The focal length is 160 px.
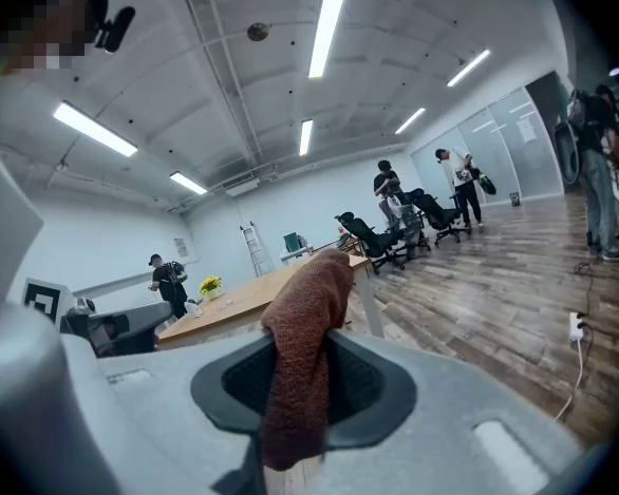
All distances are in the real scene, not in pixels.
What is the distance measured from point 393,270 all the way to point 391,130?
523.0 cm

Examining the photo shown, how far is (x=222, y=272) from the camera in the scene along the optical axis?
4.449 meters

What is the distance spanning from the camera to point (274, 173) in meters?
4.137

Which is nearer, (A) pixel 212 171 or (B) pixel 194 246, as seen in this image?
(A) pixel 212 171

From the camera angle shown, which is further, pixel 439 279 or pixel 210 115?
pixel 210 115

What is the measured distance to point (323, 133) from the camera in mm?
4243

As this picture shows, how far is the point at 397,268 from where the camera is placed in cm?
217.3

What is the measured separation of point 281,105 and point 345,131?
2662mm

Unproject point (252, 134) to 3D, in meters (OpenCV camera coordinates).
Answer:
(-1.253, -2.537, 3.015)

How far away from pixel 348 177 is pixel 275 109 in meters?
2.980

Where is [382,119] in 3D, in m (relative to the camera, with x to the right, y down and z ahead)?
(2.496, -4.317, 4.270)

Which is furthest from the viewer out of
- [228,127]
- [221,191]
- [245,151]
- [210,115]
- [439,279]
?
[221,191]

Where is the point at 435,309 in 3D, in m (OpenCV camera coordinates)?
(1.042, 0.511, 1.068)

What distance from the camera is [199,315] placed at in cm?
76.0

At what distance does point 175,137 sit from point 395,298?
412.0 cm

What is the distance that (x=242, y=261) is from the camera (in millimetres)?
4509

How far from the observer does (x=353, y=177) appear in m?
4.842

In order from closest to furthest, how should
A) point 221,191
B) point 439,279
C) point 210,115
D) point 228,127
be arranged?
point 439,279, point 210,115, point 228,127, point 221,191

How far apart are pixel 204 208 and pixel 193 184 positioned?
198.2 cm

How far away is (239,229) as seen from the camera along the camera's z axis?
450.6 centimetres

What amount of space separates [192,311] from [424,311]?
1677mm

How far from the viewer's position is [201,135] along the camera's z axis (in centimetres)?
228.9

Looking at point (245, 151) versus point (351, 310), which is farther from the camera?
point (245, 151)
